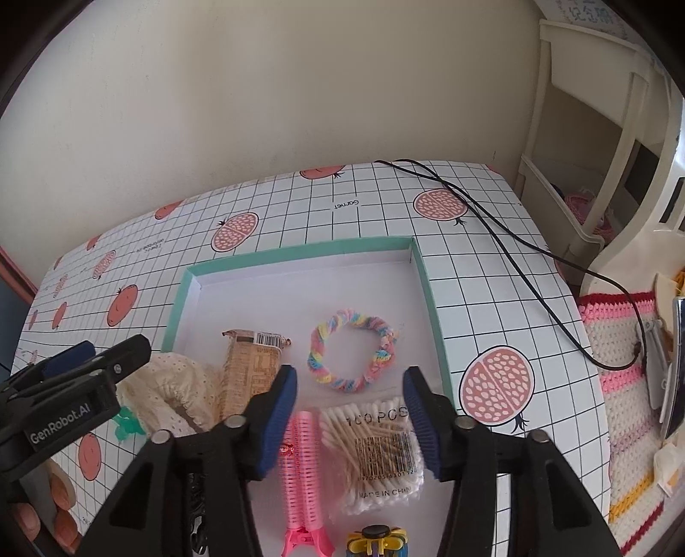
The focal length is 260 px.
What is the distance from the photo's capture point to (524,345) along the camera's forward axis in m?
0.183

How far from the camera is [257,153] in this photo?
37.3cm

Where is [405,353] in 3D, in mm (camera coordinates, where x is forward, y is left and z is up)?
(192, -44, -38)

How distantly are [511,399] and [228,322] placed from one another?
0.247 m

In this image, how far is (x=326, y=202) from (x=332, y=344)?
0.184 m

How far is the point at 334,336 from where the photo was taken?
20.6cm

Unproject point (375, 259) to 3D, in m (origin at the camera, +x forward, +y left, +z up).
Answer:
(0.235, -0.025, 0.038)

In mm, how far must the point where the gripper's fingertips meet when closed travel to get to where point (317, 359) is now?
42

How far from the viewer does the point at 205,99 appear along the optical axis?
276 mm

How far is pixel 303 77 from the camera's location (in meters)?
0.272

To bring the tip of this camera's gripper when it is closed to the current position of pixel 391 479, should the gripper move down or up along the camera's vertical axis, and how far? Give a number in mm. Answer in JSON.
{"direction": "down", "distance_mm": 59}

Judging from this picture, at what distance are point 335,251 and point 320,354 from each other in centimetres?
10.1

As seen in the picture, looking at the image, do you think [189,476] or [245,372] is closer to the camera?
[189,476]

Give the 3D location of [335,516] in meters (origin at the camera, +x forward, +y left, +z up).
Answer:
(0.134, 0.008, -0.144)

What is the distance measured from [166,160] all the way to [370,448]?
0.538 metres

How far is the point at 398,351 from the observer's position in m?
0.194

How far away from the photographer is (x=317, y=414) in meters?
0.158

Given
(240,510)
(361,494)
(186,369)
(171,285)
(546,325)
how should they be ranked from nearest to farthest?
(240,510), (361,494), (186,369), (546,325), (171,285)

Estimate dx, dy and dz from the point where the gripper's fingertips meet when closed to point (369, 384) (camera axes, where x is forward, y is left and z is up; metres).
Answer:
(0.053, -0.015, -0.023)

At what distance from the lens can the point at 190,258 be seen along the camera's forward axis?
28.8 centimetres

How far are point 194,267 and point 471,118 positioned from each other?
44.2cm

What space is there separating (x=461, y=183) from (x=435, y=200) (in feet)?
0.203

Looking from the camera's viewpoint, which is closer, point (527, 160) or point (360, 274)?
point (360, 274)

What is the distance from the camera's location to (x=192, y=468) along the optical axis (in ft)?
0.199

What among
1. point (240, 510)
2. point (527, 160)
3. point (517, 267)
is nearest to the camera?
point (240, 510)

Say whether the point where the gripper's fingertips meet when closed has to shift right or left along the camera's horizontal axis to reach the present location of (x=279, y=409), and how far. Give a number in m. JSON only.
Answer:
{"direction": "left", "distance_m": 0.025}
